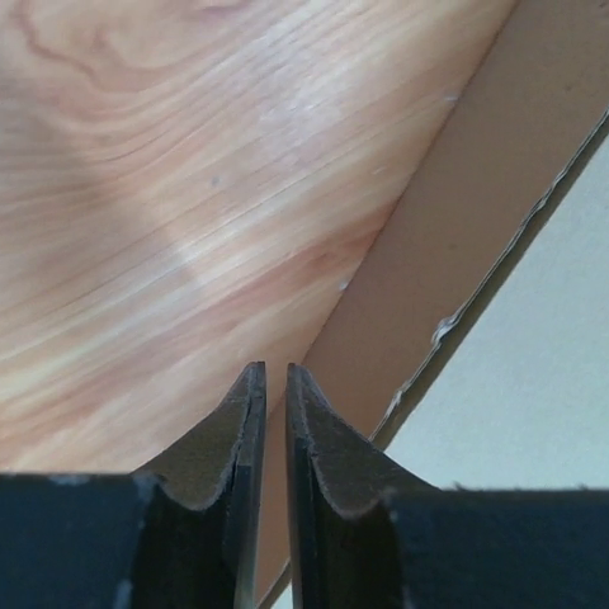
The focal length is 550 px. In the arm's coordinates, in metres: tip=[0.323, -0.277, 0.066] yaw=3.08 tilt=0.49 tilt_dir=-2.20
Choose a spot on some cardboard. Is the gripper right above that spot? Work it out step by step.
Cardboard: at (574, 45)
Where the gripper would land: (232, 290)
Error right in the picture ≈ 0.092 m
Error up in the picture ≈ 0.082 m
Picture right, in the arm's axes = (cos(yaw), sin(yaw)) = (cos(3.08), sin(3.08)) = (-0.998, 0.062)
Picture up, in the arm's axes = (-sin(yaw), cos(yaw)) = (-0.062, -0.998)
Move = error right × picture right + error up × picture up = 0.092 × (-0.998, 0.062) + 0.082 × (-0.062, -0.998) = (-0.097, -0.076) m
New position = tip + move = (0.323, -0.277) + (-0.097, -0.076) = (0.226, -0.353) m
Length of the move = √((-0.097)² + (-0.076)²) = 0.123 m
Lined up (within 0.02 m)? 0.123 ≥ 0.02, so no
